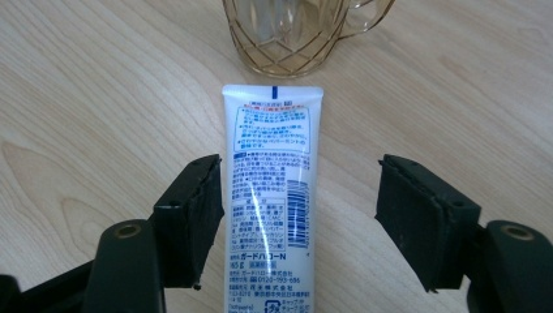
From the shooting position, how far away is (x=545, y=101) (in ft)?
0.587

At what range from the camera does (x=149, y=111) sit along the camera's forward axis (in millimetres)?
179

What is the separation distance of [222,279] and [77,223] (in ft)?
0.291

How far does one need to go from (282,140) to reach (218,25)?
10.4 cm

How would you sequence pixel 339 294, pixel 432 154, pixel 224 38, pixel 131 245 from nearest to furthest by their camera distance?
pixel 131 245 < pixel 339 294 < pixel 432 154 < pixel 224 38

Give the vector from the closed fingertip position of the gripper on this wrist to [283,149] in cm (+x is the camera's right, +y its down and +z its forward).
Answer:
(-0.5, -1.0, 3.7)

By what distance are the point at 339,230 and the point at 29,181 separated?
18.4 centimetres

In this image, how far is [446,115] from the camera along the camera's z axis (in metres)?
0.177

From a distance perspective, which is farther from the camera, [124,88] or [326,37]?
[124,88]

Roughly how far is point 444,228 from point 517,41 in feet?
0.654

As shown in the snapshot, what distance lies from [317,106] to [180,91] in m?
0.088

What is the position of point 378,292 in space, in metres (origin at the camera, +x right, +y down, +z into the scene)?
(0.054, 0.072, 0.148)

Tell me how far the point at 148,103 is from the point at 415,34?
0.186 meters

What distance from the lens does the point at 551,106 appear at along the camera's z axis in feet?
0.584

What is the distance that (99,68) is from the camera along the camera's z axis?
189mm

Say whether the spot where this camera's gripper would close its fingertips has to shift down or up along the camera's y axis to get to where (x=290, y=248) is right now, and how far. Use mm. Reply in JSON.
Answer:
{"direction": "down", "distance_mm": 35}

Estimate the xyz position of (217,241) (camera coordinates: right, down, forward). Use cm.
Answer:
(-3.3, 4.8, 15.7)

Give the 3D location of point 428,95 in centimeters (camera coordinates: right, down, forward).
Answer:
(9.8, -3.9, 18.1)

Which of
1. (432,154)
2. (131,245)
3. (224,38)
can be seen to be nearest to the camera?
(131,245)

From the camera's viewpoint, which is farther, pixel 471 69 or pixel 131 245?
pixel 471 69

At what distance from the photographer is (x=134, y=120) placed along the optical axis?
0.582 ft

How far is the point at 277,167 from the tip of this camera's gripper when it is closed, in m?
0.034

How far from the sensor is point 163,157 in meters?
0.171

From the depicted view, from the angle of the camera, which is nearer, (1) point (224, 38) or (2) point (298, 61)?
(2) point (298, 61)

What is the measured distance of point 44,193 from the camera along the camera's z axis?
0.165 meters

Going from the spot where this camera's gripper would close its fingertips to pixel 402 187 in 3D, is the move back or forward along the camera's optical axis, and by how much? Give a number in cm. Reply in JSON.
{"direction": "back", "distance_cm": 2.6}

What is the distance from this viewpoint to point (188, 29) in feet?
0.647
